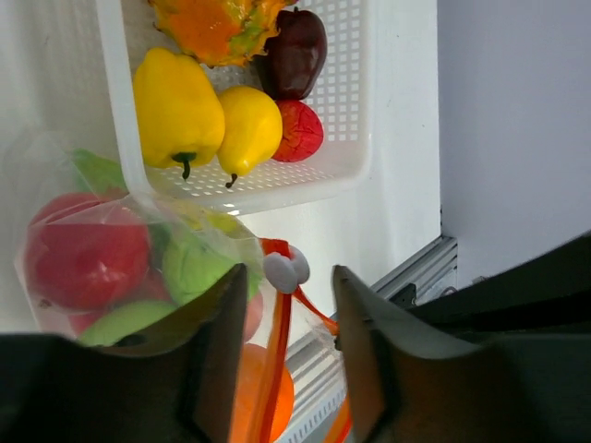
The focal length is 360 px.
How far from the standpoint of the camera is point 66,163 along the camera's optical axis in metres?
0.285

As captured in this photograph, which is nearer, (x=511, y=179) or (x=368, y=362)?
(x=368, y=362)

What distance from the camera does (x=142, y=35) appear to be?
0.984ft

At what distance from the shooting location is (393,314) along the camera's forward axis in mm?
91

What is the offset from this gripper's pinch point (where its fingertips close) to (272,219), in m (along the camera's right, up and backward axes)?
(-0.028, 0.026, -0.296)

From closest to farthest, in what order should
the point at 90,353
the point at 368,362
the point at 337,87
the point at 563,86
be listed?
1. the point at 90,353
2. the point at 368,362
3. the point at 337,87
4. the point at 563,86

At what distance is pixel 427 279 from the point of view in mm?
765

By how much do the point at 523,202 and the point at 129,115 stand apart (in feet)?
2.477

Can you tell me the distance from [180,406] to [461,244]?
890mm

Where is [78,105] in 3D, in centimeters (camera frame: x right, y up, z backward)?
(-17.5, 9.5, -28.5)

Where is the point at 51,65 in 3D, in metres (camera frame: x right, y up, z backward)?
(-0.186, 0.120, -0.269)

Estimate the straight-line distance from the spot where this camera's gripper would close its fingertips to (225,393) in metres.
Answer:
0.060

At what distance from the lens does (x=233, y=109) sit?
30.7 cm

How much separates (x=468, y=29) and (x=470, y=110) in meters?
0.150

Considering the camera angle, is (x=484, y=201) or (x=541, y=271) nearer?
(x=541, y=271)

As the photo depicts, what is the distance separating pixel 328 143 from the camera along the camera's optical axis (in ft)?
1.341

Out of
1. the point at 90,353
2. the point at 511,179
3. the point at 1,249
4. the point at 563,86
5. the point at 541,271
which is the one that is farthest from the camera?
the point at 511,179

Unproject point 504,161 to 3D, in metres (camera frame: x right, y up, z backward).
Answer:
(0.419, 0.129, -0.721)

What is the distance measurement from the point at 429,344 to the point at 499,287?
106 mm

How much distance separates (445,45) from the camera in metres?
0.687

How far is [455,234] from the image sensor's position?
85.3 cm

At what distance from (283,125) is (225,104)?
6.8 centimetres

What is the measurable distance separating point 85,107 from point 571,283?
1.103 feet

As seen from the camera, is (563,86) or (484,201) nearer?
(563,86)

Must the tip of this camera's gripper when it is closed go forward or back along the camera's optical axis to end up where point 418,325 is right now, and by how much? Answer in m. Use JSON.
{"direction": "back", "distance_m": 0.065}

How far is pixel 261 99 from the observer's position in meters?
0.316

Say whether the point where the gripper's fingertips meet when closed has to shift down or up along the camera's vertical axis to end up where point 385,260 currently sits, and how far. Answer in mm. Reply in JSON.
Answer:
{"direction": "down", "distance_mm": 45}
